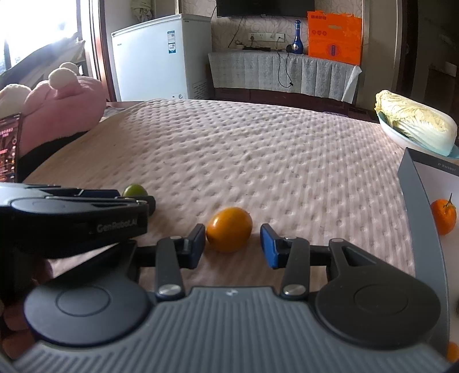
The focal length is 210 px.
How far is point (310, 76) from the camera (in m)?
1.426
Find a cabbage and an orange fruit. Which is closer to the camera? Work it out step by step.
Cabbage: at (407, 115), depth: about 29.0 cm
Orange fruit: at (228, 231), depth: about 15.0 cm
Compare the depths: 15.0 < 29.0
Closer to the camera: orange fruit
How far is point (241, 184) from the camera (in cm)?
23.2
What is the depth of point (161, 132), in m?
0.352
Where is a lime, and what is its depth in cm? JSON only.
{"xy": [134, 189], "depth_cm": 19.3}
